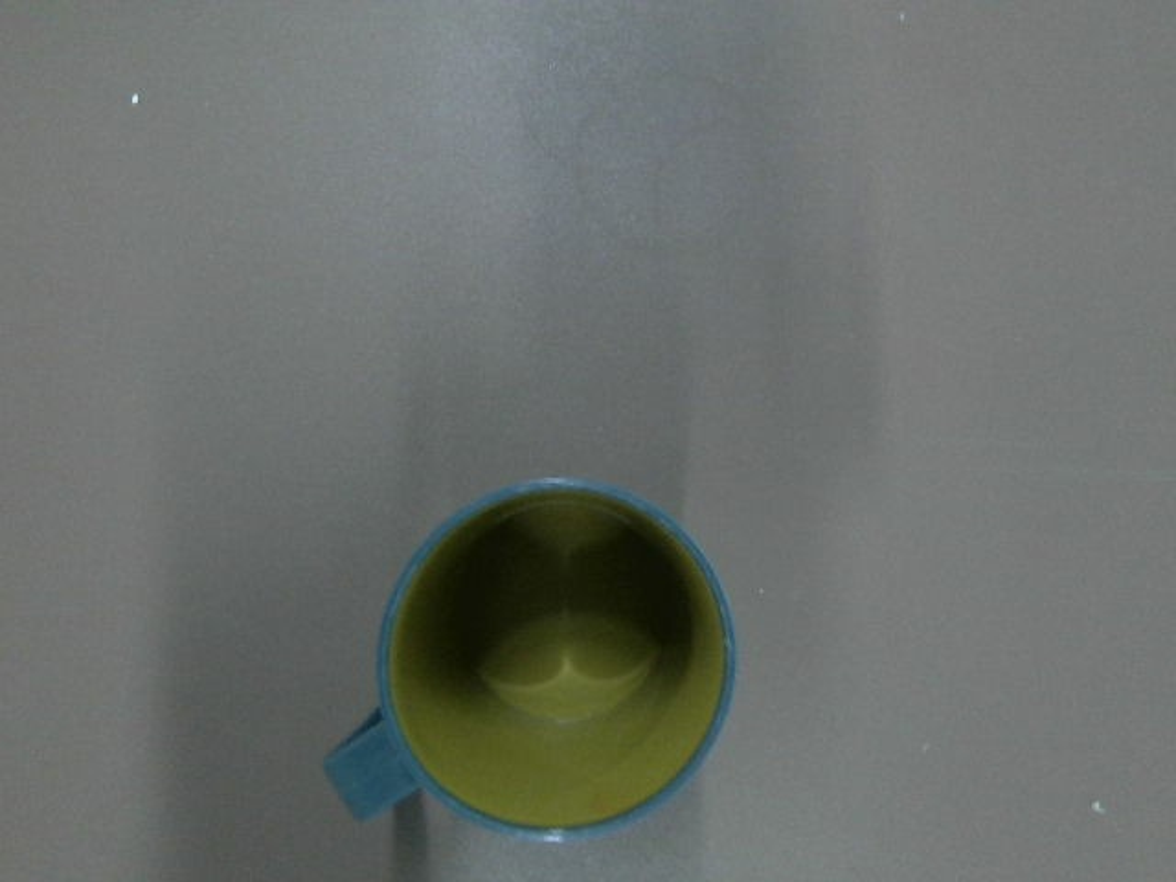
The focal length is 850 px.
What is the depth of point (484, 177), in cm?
30.6
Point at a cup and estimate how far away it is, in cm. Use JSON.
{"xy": [557, 656], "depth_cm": 29.2}
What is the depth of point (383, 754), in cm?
20.9
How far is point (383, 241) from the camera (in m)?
0.30
